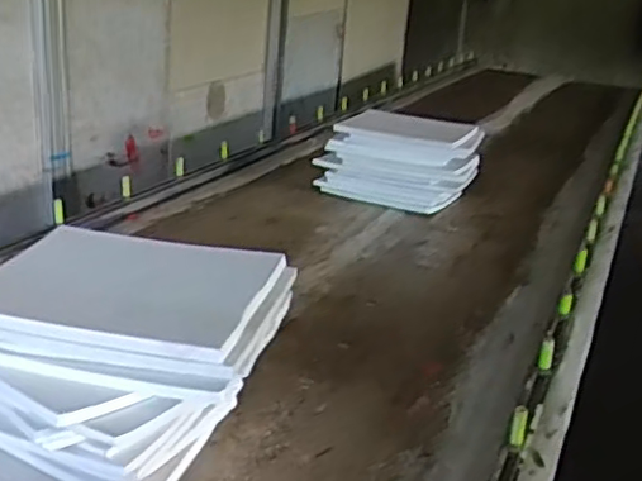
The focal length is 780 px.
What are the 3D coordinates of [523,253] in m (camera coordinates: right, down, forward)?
(0.381, 0.025, 1.465)

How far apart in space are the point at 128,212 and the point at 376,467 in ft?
2.74

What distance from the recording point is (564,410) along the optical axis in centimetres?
99.6

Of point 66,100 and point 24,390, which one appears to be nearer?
point 24,390

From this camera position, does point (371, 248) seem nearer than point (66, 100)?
Yes

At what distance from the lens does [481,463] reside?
2.771ft

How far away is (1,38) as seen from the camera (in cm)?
159.9

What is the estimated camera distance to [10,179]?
1.65m

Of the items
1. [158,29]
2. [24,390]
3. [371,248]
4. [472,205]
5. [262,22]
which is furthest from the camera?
[262,22]

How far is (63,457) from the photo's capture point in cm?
74.9

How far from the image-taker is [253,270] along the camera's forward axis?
80.6cm

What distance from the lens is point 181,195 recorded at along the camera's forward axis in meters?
1.63

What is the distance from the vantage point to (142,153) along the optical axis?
2.07m

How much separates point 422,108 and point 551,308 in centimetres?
172.2

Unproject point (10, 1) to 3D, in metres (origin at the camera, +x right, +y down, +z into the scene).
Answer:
(-0.639, -0.492, 1.600)

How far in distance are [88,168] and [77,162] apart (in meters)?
0.05

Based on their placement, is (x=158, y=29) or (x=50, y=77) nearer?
(x=50, y=77)

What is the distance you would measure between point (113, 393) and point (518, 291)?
0.80 m

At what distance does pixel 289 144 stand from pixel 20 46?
771mm

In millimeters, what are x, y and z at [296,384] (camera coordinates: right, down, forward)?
(-30, 181, 982)

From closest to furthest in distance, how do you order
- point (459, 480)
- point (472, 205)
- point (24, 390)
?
point (24, 390) < point (459, 480) < point (472, 205)

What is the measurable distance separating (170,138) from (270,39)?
640mm

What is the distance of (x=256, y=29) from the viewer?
256.6cm
